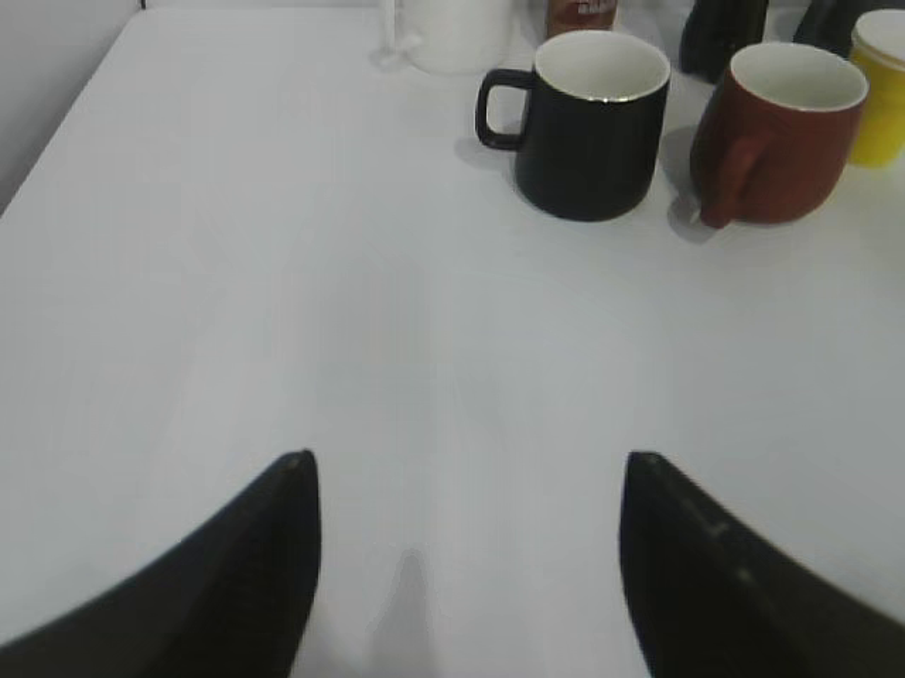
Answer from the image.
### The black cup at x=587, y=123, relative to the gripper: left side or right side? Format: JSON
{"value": "right"}

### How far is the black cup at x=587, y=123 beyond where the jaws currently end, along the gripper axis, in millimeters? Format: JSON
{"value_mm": 312}

